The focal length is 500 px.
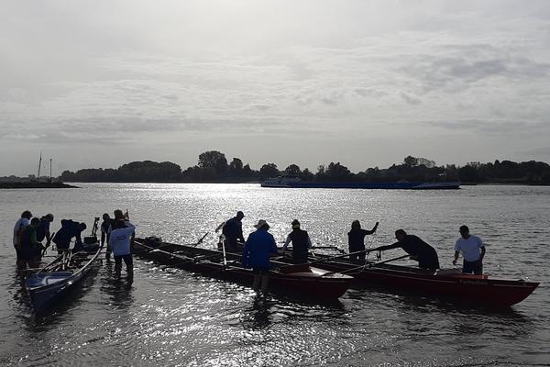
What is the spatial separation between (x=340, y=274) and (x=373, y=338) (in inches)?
146

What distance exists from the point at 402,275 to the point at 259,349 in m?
7.36

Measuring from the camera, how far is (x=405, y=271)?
16906 millimetres

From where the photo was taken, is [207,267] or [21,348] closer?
[21,348]

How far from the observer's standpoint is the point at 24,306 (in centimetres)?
1425

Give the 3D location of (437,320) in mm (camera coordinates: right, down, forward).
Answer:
(4344, 3659, 13242)

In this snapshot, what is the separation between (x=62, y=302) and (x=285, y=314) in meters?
6.65

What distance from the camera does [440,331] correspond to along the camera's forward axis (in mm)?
12266

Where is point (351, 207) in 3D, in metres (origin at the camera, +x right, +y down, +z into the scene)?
(12.23, 3.88, 79.25)

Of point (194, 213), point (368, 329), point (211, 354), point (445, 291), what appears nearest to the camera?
point (211, 354)

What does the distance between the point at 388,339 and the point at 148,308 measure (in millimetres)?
6904

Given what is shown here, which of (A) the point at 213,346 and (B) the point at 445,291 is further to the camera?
(B) the point at 445,291

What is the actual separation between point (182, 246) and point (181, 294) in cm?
805

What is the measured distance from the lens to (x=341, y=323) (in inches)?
511

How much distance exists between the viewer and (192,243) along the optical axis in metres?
33.2

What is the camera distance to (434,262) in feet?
53.6

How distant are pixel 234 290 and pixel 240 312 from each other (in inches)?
116

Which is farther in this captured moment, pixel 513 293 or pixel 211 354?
pixel 513 293

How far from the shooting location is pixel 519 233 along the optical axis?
3853 cm

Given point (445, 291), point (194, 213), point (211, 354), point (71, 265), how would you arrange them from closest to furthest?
point (211, 354) → point (445, 291) → point (71, 265) → point (194, 213)

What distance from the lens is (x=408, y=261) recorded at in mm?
24125

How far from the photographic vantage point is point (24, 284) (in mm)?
17016

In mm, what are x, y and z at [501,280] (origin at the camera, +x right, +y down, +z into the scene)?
(6561, 2797, 14344)
